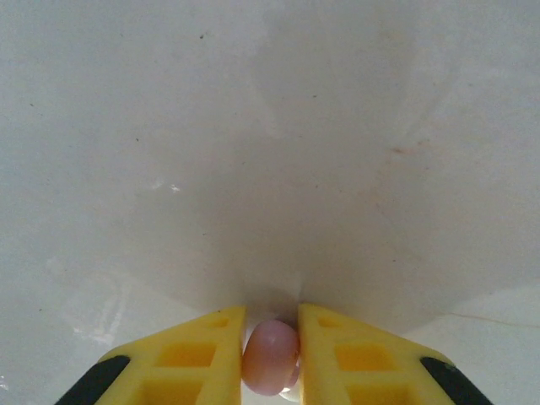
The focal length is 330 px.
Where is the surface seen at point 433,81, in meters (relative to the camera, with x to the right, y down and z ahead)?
(0.031, -0.023, 0.062)

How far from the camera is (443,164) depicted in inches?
2.69

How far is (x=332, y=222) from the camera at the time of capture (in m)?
0.078

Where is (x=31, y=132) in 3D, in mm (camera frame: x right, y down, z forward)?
(-59, -17, 81)

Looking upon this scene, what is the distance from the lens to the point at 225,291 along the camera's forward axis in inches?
3.60

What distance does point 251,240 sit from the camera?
0.084m

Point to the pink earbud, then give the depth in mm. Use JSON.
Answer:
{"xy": [270, 353], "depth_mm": 84}

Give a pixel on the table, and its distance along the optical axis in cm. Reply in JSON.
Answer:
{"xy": [253, 126], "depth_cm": 7.2}

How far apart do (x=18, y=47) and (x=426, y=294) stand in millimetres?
111

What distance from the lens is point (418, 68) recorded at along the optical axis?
0.203ft

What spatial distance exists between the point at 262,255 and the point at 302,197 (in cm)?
1.9

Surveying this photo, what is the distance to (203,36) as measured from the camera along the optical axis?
66 mm

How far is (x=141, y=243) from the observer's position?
9.0 cm

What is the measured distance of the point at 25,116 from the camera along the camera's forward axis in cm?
8.0

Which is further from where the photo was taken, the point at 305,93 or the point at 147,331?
the point at 147,331

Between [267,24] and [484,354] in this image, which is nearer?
[267,24]

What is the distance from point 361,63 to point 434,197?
32 mm

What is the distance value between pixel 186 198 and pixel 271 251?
25 mm
